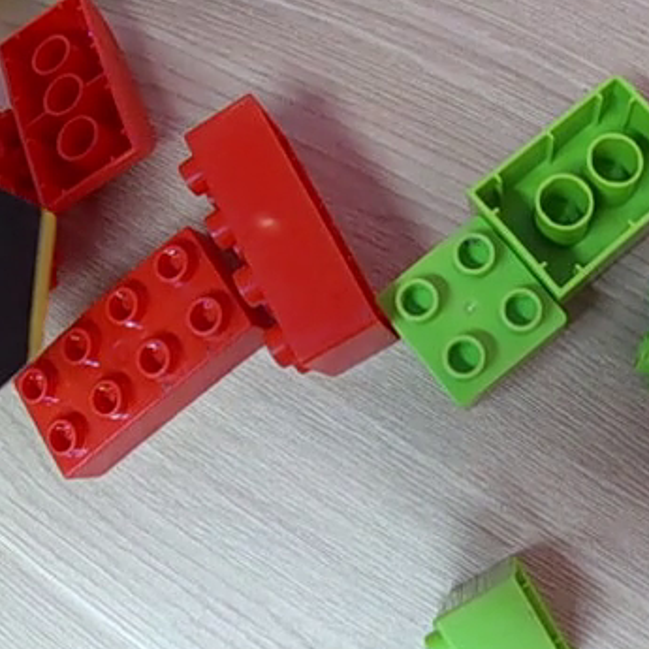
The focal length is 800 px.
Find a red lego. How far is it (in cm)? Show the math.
Location: (298, 273)
Opposite edges: (240, 262), (329, 215)
Size in pixels = sqrt((329 - 240)**2 + (262 - 215)**2) = 101 px
True size ~ 2.2 cm
Depth = focal length * true size / size in pixels = 800 * 2.2 / 101 = 17.4 cm
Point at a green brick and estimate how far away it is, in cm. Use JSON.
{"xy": [589, 185], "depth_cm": 17.3}
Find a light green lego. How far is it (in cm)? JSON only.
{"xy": [501, 638], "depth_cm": 15.9}
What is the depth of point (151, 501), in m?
0.205
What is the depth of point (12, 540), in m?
0.213
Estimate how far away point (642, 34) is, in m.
0.186
